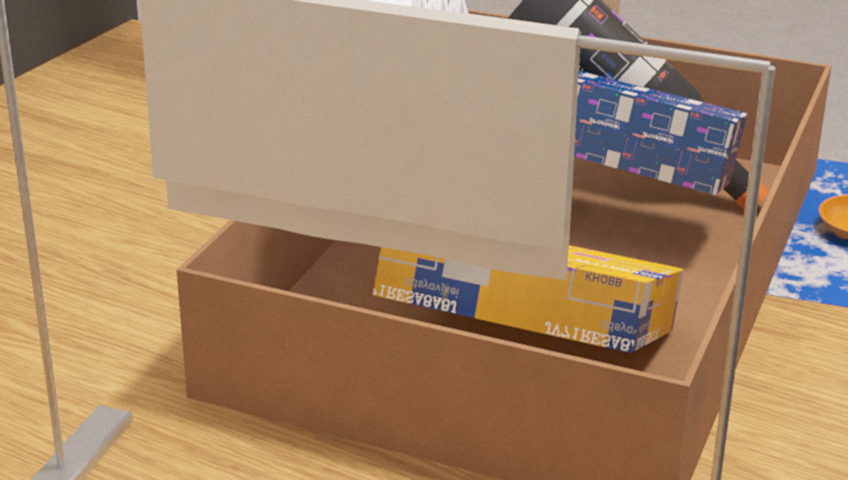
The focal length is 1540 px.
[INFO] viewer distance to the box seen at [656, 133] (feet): 4.5
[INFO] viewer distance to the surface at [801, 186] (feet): 4.9
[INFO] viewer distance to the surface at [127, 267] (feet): 4.6
